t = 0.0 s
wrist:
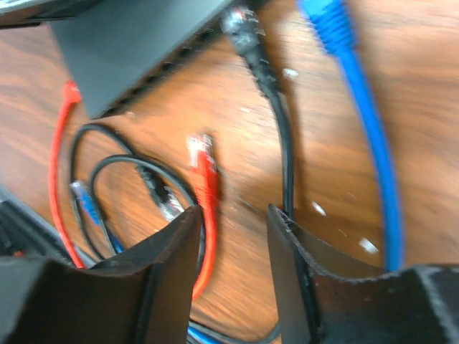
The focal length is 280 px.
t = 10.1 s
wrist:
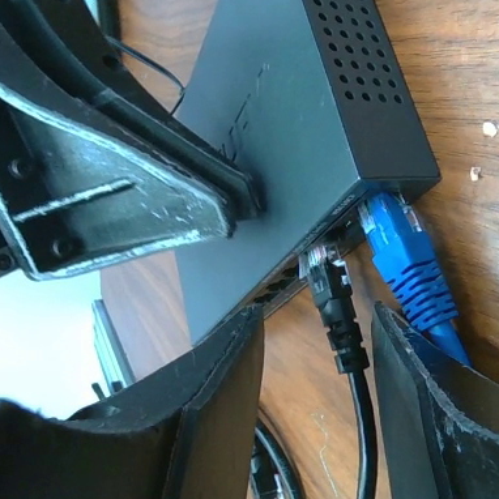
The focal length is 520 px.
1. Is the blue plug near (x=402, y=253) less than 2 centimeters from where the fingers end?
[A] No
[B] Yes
[A] No
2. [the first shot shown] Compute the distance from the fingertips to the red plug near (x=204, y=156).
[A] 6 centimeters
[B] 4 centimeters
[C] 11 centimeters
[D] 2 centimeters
[B] 4 centimeters
